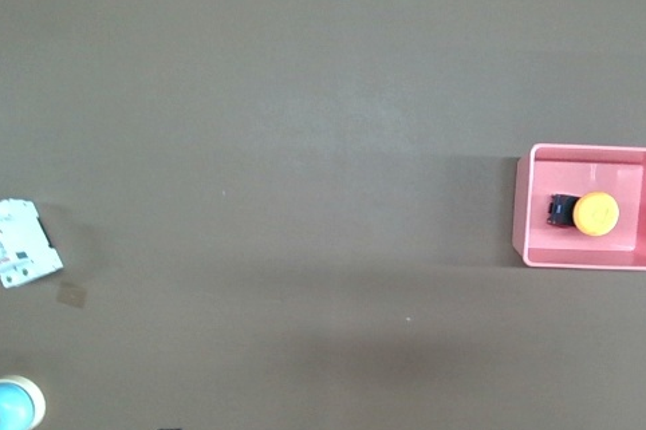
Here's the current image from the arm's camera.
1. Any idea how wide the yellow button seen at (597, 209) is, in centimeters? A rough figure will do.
approximately 4 centimeters
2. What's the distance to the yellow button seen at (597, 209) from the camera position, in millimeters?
approximately 448 millimeters
